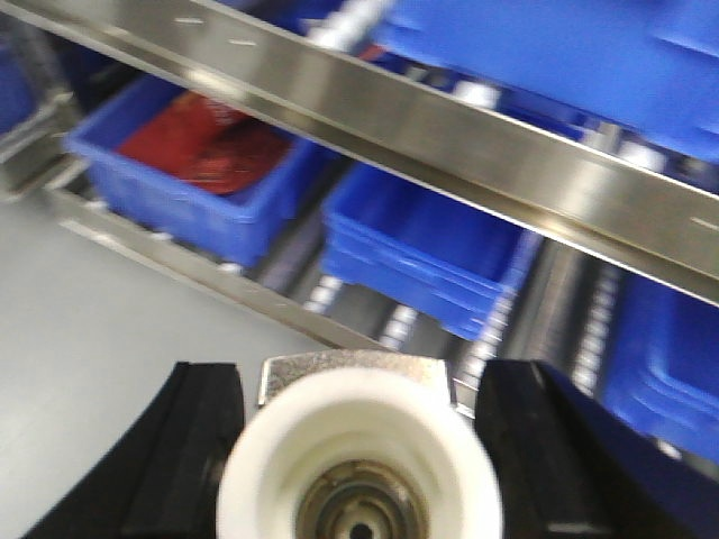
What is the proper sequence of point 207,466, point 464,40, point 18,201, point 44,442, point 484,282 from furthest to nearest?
point 18,201 > point 44,442 > point 484,282 > point 464,40 > point 207,466

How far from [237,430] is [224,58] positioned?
451 mm

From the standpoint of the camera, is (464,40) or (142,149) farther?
(142,149)

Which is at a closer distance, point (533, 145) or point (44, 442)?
point (533, 145)

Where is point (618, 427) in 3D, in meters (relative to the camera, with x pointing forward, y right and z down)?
(0.088, 0.041, 0.028)

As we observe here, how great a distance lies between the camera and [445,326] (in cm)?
92.5

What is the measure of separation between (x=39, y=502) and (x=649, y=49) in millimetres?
1122

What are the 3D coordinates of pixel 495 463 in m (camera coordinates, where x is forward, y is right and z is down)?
(0.097, 0.024, 0.037)

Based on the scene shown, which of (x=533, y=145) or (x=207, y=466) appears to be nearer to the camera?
(x=207, y=466)

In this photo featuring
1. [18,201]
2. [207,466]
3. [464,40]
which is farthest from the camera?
[18,201]

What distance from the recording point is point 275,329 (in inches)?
40.02

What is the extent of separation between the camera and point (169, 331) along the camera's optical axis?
3.453 ft

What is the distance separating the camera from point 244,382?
1065mm

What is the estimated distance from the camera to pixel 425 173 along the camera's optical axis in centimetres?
50.4

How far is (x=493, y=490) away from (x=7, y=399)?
44.65 inches

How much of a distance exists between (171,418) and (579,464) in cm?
6.6

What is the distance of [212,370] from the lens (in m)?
0.10

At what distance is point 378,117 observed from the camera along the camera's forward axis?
0.48 meters

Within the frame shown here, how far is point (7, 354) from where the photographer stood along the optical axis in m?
1.02

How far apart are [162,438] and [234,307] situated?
963mm

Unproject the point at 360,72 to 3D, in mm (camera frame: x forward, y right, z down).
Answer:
(464, 0, -151)

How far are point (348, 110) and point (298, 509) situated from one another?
1.403ft

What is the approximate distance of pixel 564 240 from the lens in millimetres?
483
